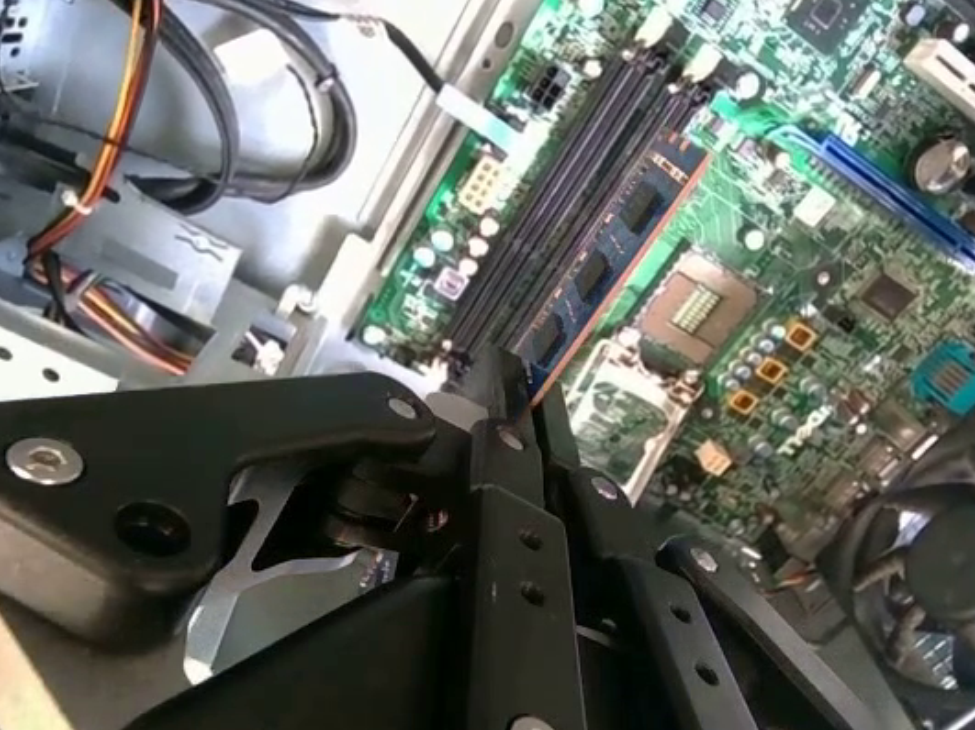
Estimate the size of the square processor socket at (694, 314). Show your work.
Physical size: about 3.9 cm
Edge pixels: (671, 350), (724, 270)
Apparent size = sqrt((724 - 671)^2 + (350 - 270)^2) = 96 px
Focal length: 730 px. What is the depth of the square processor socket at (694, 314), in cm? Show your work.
Depth = focal length * physical size / apparent size = 730 * 3.9 / 96 = 29.7 cm
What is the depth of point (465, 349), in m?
0.308
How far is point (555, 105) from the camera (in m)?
0.264
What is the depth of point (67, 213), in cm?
23.7
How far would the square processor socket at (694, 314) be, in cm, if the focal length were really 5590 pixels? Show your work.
Depth = focal length * physical size / apparent size = 5590 * 3.9 / 96 = 227.1 cm
